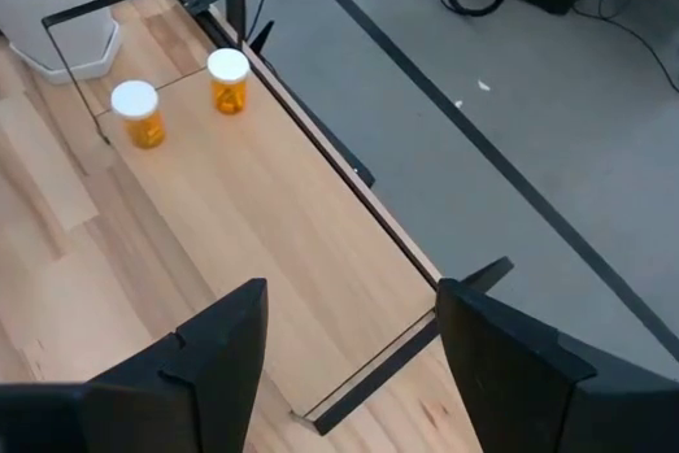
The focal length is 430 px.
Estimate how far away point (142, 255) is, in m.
0.48
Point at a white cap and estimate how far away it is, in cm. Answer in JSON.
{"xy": [134, 97], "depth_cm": 42.9}
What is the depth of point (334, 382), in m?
0.41
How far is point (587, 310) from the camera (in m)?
1.49
